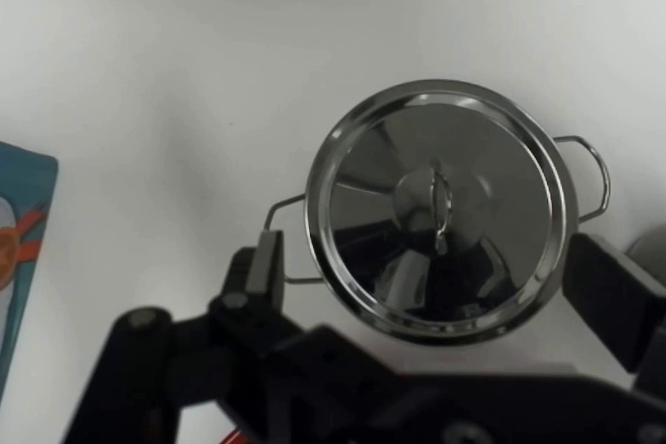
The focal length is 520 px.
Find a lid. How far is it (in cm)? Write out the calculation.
Location: (442, 219)
Edge pixels: (404, 339), (474, 85)
Apparent size = √((474 - 404)² + (339 - 85)²) = 263 px
True size ≈ 9.7 cm
Depth = focal length × true size / apparent size = 520 × 9.7 / 263 = 19.2 cm
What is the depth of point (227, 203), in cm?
26.1
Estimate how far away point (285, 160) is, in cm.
26.3
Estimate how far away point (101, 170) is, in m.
0.27
